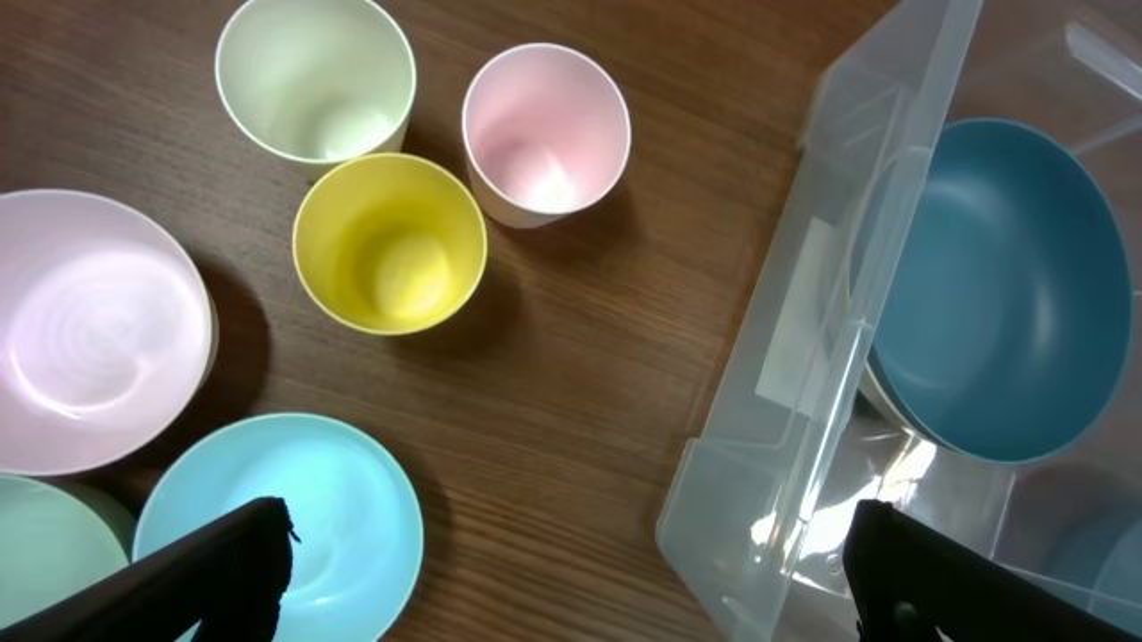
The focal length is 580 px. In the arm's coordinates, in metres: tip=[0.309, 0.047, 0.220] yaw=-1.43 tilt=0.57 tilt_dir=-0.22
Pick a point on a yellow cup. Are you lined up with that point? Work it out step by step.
Yellow cup: pixel (388, 241)
Spot straight below the gripper: (475, 413)
Error right in the picture ≈ -0.049 m
Error up in the picture ≈ 0.093 m
Picture right, in the arm's axes = (cos(yaw), sin(yaw)) = (cos(-1.43), sin(-1.43)) = (0.140, -0.990)
Picture up, in the arm's axes = (-sin(yaw), cos(yaw)) = (0.990, 0.140)
Move = error right × picture right + error up × picture up = -0.049 × (0.140, -0.990) + 0.093 × (0.990, 0.140) = (0.085, 0.062) m
Target = tip + move = (0.309, 0.047) + (0.085, 0.062) = (0.394, 0.109) m
Distance to move = √(0.085² + 0.062²) = 0.105 m
Lined up (within 0.02 m)? 0.105 ≥ 0.02, so no
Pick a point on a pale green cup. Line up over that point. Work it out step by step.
Pale green cup: pixel (314, 75)
Spot straight below the gripper: (475, 413)
Error right in the picture ≈ -0.086 m
Error up in the picture ≈ 0.171 m
Picture right, in the arm's axes = (cos(yaw), sin(yaw)) = (cos(-1.43), sin(-1.43)) = (0.140, -0.990)
Picture up, in the arm's axes = (-sin(yaw), cos(yaw)) = (0.990, 0.140)
Move = error right × picture right + error up × picture up = -0.086 × (0.140, -0.990) + 0.171 × (0.990, 0.140) = (0.157, 0.109) m
Target = tip + move = (0.309, 0.047) + (0.157, 0.109) = (0.466, 0.156) m
Distance to move = √(0.157² + 0.109²) = 0.191 m
Lined up before moving (within 0.02 m)? 0.191 ≥ 0.02, so no
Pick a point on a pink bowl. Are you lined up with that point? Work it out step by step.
Pink bowl: pixel (90, 330)
Spot straight below the gripper: (475, 413)
Error right in the picture ≈ -0.188 m
Error up in the picture ≈ 0.041 m
Picture right, in the arm's axes = (cos(yaw), sin(yaw)) = (cos(-1.43), sin(-1.43)) = (0.140, -0.990)
Picture up, in the arm's axes = (-sin(yaw), cos(yaw)) = (0.990, 0.140)
Move = error right × picture right + error up × picture up = -0.188 × (0.140, -0.990) + 0.041 × (0.990, 0.140) = (0.014, 0.192) m
Target = tip + move = (0.309, 0.047) + (0.014, 0.192) = (0.323, 0.239) m
Distance to move = √(0.014² + 0.192²) = 0.193 m
Lined up (within 0.02 m)? 0.193 ≥ 0.02, so no
